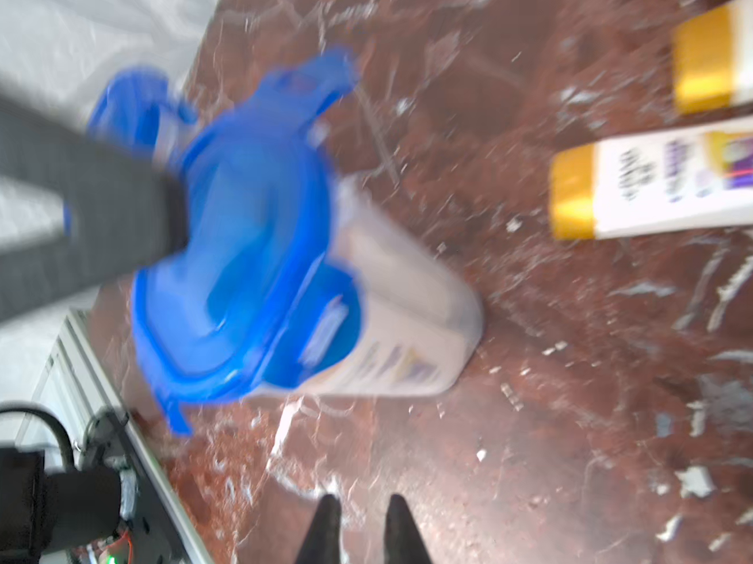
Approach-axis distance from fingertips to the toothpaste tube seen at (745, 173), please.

8.3 cm.

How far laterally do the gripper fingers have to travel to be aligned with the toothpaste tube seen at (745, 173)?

14.1 cm right.

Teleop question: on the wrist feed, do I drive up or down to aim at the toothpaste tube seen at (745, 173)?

Up.

